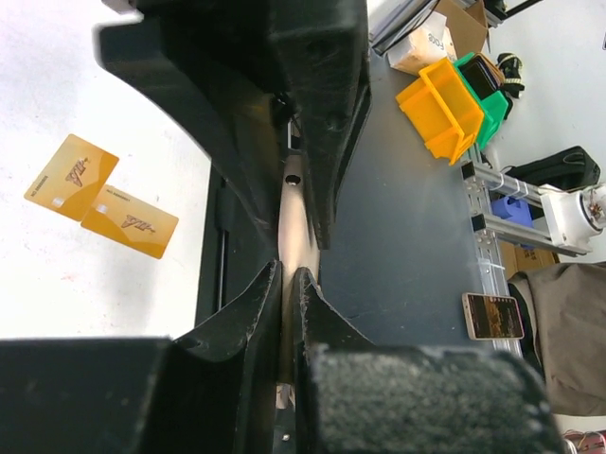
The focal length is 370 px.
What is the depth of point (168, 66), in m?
0.103
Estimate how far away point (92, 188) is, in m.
0.385
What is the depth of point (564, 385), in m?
0.835
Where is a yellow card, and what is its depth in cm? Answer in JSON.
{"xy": [70, 182], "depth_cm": 37.5}
